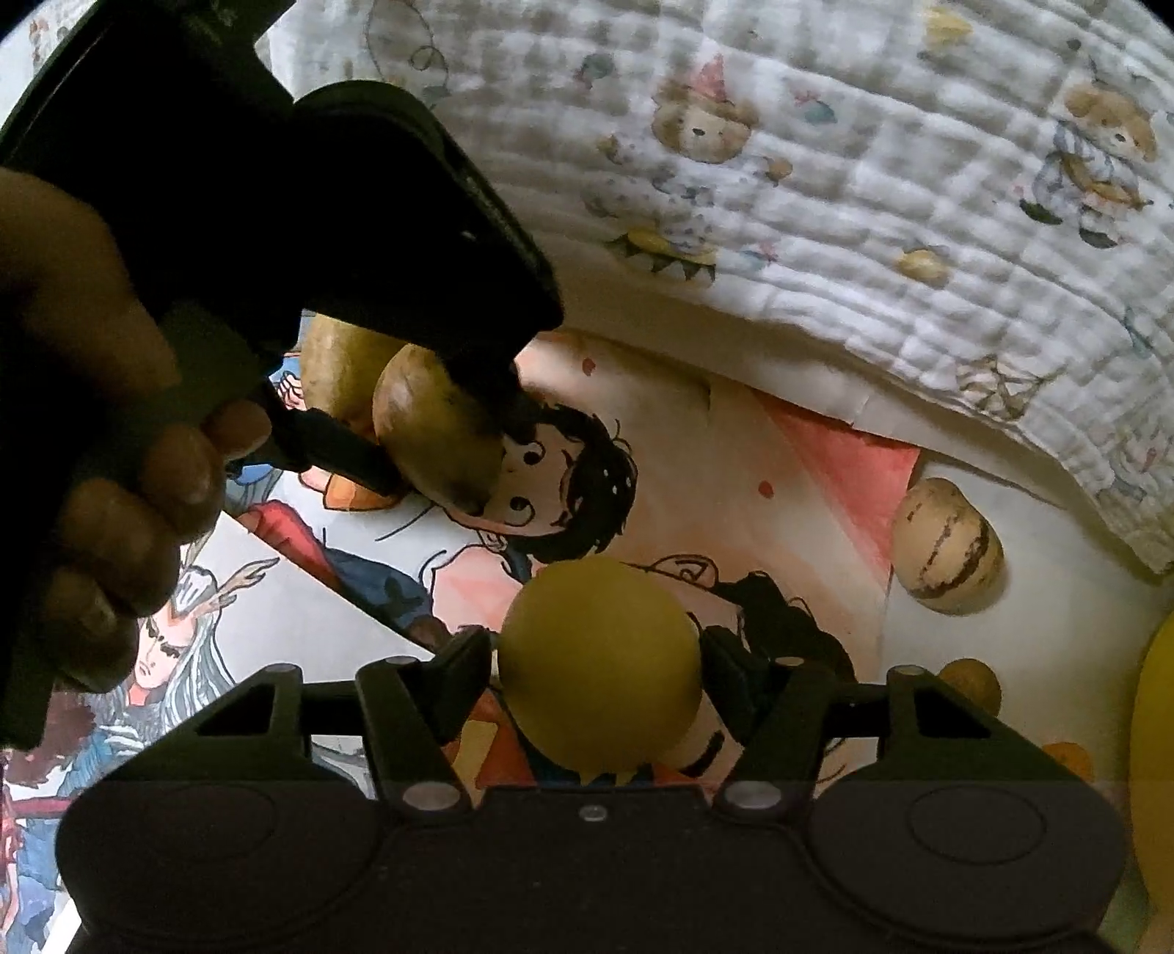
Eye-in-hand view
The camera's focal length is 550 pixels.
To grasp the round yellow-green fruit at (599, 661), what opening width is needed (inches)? 1.8 in.
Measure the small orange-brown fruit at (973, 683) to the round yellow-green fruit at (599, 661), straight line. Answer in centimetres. 13.8 cm.
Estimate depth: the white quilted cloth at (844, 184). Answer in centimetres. 12.8 cm.
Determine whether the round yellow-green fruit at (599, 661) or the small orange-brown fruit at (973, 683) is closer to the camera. The round yellow-green fruit.
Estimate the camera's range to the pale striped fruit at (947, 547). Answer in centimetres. 16.4 cm.
